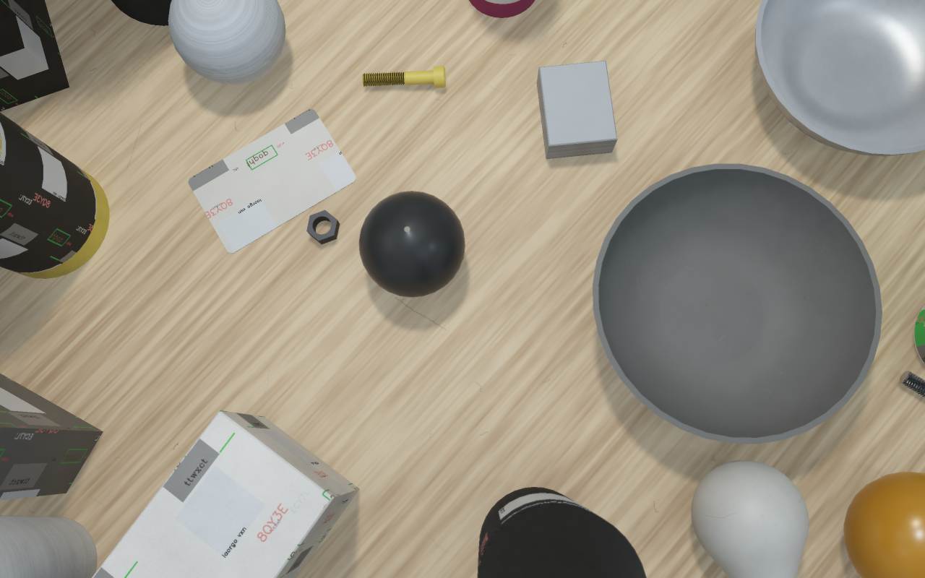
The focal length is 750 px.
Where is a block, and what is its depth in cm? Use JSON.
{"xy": [576, 110], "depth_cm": 42.6}
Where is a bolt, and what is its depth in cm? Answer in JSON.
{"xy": [407, 78], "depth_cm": 44.5}
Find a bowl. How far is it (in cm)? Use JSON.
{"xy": [737, 303], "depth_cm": 41.7}
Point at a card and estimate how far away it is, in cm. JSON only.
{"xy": [272, 180], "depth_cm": 44.3}
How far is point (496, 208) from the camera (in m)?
0.437
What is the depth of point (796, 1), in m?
0.441
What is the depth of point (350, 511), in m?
0.404
